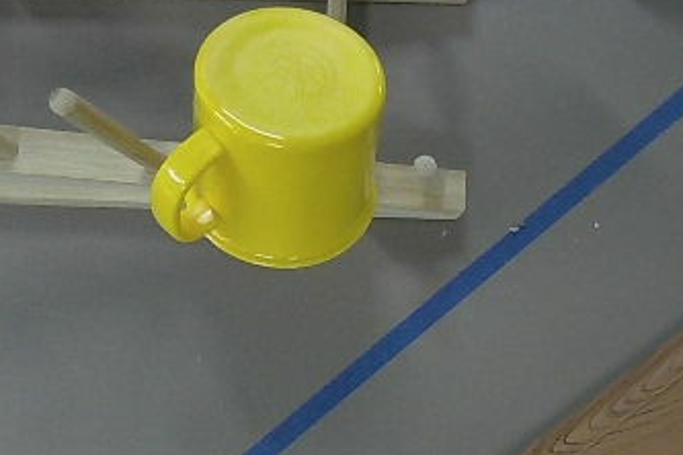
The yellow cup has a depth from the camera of 326 millimeters.
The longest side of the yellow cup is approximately 95 millimeters.
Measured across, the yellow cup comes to 66 millimeters.
